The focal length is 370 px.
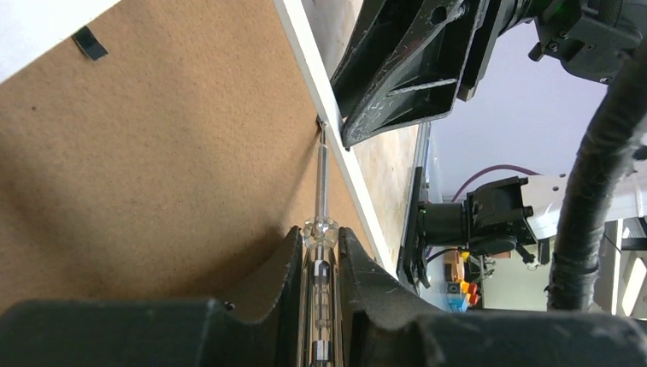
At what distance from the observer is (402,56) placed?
195 millimetres

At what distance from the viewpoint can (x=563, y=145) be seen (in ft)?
2.422

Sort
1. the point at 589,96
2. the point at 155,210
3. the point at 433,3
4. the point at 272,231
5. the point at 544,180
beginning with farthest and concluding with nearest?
the point at 589,96
the point at 544,180
the point at 433,3
the point at 272,231
the point at 155,210

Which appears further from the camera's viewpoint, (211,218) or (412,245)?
(412,245)

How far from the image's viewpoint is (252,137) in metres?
0.144

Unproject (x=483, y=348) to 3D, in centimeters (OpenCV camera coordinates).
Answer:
(1.5, 1.5, 3.4)

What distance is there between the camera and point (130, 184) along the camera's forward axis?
0.307ft

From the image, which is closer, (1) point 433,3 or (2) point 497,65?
(1) point 433,3

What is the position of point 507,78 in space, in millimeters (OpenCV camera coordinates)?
(339, -194, 683)

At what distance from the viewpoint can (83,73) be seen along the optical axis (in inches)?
3.29

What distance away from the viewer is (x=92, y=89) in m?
0.086

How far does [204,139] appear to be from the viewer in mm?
120

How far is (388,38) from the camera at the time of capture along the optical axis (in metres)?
0.217

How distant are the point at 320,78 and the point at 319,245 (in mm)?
94

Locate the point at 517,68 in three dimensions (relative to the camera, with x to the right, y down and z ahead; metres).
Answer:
(0.349, -0.206, 0.665)

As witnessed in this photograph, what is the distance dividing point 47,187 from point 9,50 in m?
0.027

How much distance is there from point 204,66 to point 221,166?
3.3 cm

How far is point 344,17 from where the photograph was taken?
0.988ft

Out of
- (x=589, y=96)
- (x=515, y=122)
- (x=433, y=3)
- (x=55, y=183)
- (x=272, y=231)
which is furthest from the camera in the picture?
(x=515, y=122)

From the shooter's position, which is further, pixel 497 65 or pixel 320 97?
pixel 497 65

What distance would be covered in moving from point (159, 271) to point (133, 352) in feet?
0.245
